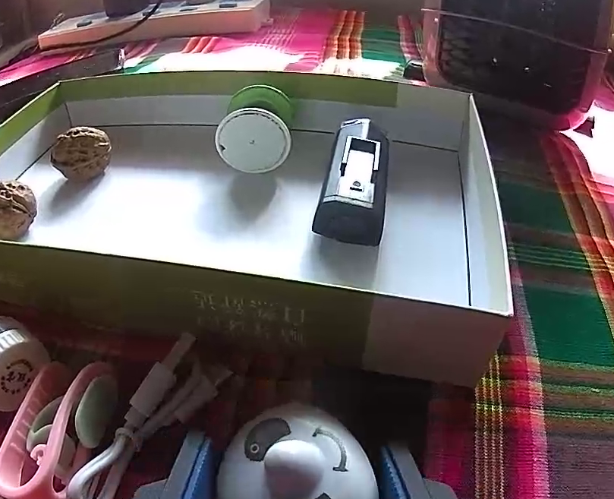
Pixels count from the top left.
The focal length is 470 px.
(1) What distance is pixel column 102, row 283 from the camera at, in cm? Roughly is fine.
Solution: I'd estimate 13 cm.
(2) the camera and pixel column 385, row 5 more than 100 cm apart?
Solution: nope
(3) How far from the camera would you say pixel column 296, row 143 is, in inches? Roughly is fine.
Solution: It's roughly 9 in from the lens.
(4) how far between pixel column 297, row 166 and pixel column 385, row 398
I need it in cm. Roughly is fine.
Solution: I'd say 12 cm.
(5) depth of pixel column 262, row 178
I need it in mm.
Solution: The camera is 215 mm from pixel column 262, row 178.
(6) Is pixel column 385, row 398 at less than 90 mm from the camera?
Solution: nope
